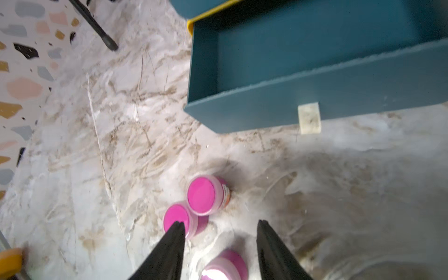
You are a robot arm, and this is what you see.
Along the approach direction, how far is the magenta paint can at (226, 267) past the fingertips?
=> Approx. 0.006 m.
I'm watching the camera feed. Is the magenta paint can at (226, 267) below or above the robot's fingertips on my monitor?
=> The magenta paint can at (226, 267) appears below the robot's fingertips in the 2D image.
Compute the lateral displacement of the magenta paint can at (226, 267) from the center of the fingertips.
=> I'd say 0.004 m right.
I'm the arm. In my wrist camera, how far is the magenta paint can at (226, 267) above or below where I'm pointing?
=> Moving 0.052 m down aligns it.
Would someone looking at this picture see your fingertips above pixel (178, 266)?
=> Yes.
